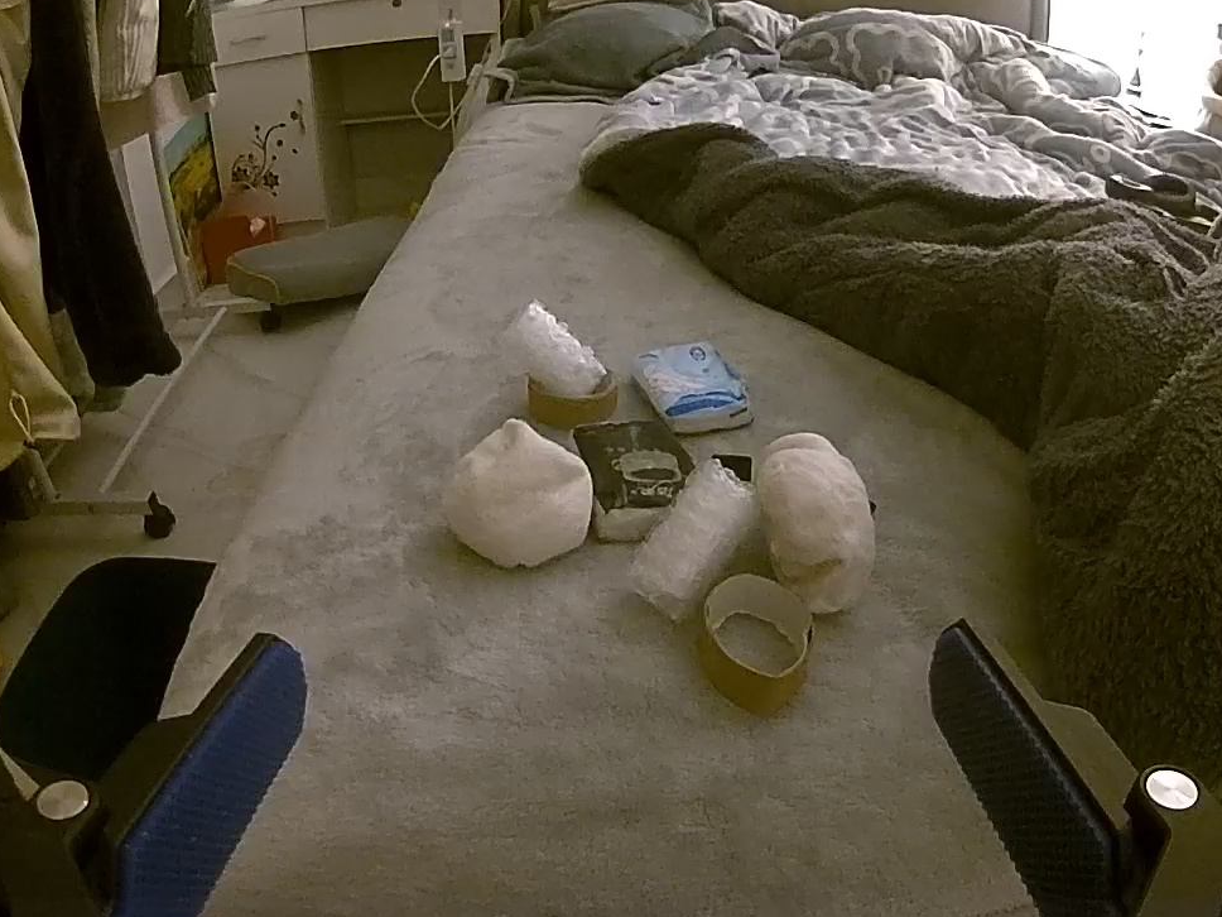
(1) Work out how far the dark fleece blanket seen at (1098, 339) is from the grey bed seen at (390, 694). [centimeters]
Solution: That's roughly 34.6 centimeters.
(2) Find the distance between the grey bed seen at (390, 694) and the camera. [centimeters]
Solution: 28.0 centimeters, roughly.
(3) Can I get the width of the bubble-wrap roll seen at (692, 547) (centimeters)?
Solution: Probably around 3.4 centimeters.
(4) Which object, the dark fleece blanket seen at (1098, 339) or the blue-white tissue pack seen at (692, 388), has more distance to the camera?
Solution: The blue-white tissue pack, I'd say.
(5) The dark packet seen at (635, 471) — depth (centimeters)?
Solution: Somewhere near 37.4 centimeters.
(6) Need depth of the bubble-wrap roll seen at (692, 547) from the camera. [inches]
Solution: 12.3 inches, roughly.
